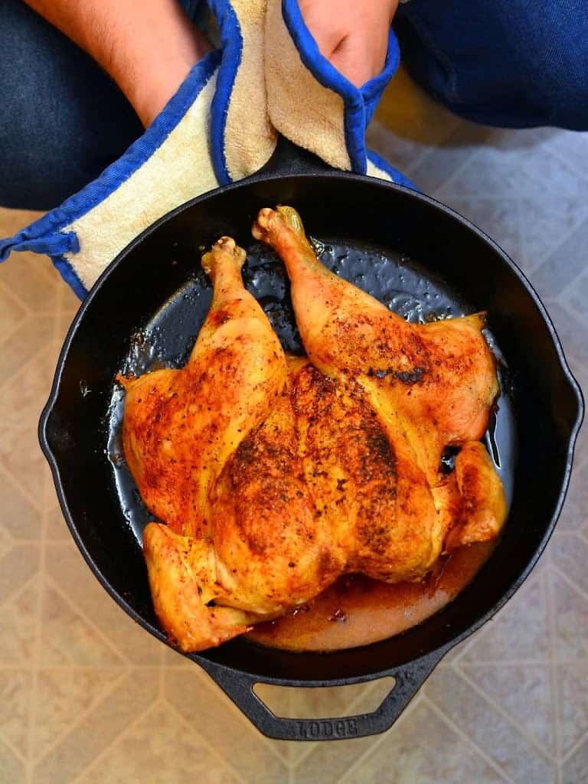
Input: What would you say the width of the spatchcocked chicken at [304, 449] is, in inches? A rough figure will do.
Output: About 10 in
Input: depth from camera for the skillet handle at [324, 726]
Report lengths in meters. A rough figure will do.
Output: About 0.64 m
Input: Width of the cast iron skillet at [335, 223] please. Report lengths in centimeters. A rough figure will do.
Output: About 33 cm
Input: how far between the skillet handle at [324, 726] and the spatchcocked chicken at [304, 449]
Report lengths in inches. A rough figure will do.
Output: About 7 in
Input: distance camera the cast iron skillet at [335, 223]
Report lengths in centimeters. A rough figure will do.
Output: About 72 cm
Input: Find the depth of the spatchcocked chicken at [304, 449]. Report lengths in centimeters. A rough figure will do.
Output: About 63 cm
